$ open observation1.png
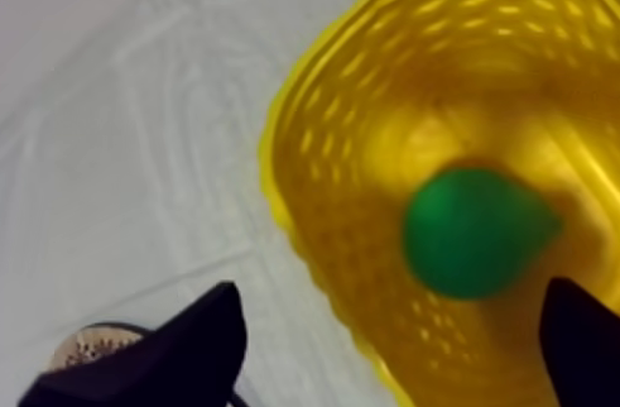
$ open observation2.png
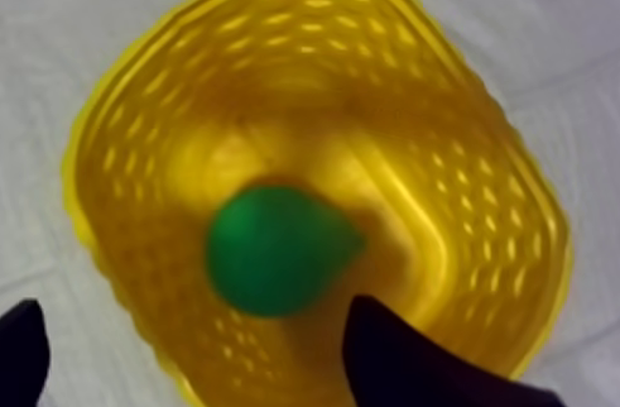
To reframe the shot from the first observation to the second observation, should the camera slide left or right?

right

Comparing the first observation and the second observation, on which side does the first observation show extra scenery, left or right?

left

